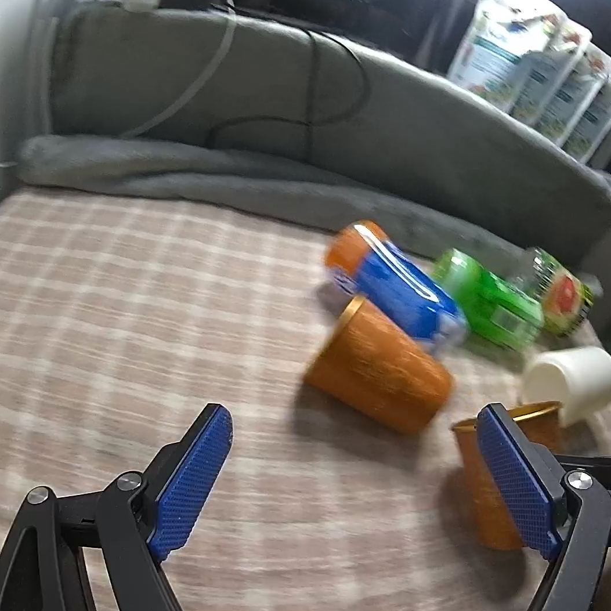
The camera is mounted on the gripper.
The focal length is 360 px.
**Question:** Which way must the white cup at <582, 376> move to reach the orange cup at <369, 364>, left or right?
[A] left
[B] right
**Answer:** A

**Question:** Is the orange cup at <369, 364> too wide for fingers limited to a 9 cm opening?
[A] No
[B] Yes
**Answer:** A

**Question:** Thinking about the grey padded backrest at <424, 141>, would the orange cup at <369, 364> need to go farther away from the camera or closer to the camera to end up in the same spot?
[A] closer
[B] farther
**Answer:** B

